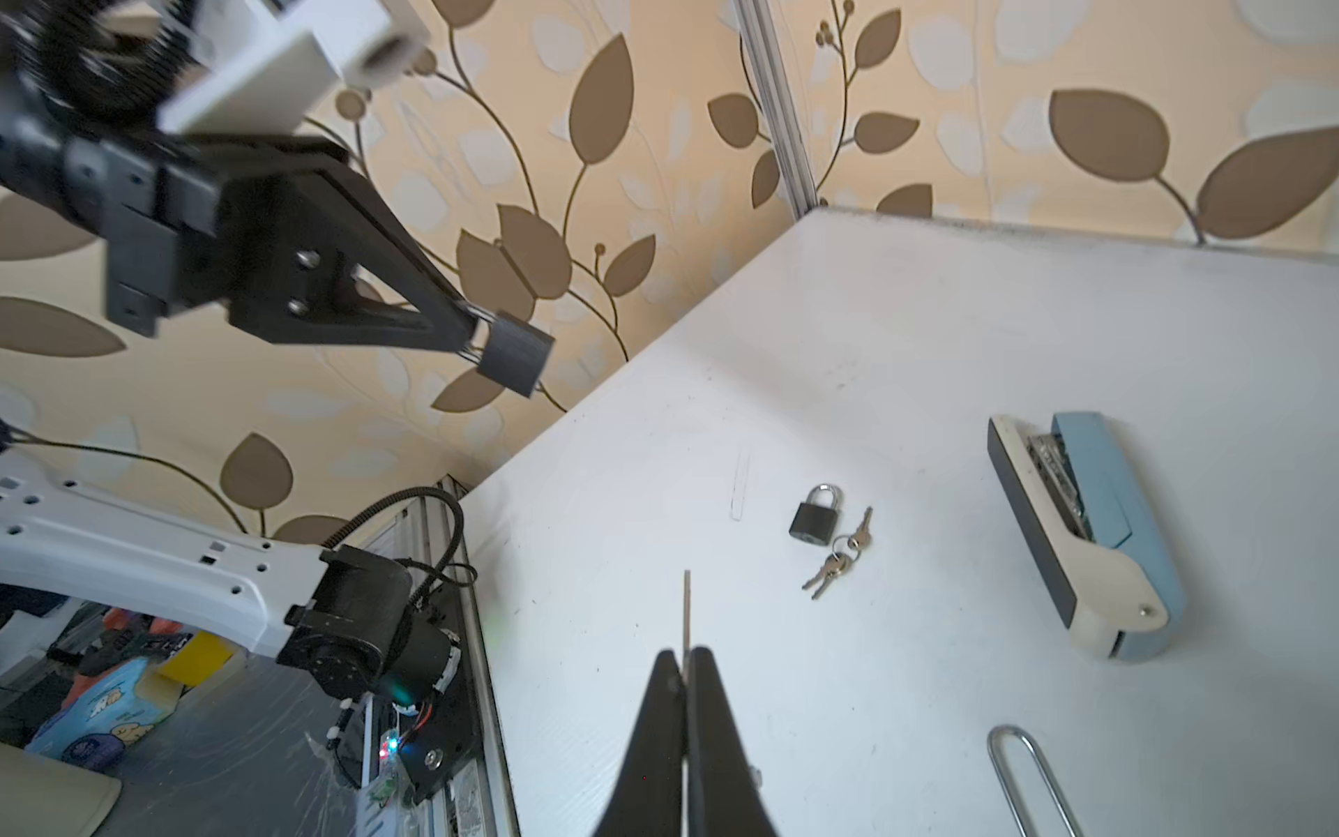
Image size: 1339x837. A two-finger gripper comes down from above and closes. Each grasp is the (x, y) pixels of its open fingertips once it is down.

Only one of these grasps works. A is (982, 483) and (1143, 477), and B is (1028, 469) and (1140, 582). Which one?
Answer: A

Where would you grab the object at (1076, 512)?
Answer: [[1007, 535], [1162, 515]]

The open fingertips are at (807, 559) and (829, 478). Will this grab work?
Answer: Yes

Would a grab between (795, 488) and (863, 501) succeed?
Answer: No

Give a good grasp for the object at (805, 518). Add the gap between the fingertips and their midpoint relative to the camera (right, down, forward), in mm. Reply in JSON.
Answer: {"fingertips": [[789, 510], [852, 525]], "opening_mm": 54, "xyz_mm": [111, 86, 393]}

